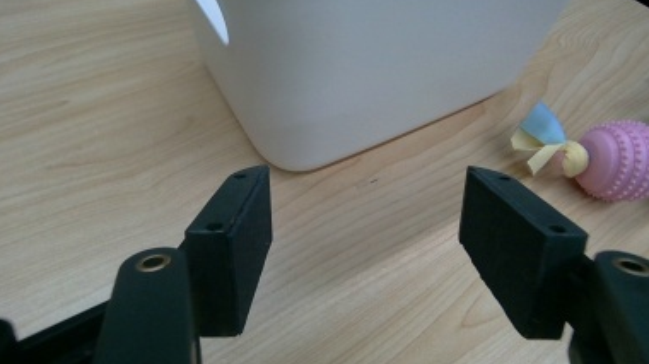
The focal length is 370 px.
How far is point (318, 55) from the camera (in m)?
0.169
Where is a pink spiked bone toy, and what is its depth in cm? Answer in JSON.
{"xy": [624, 163], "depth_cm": 23.8}
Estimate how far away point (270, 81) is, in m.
0.183
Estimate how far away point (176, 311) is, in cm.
5.5
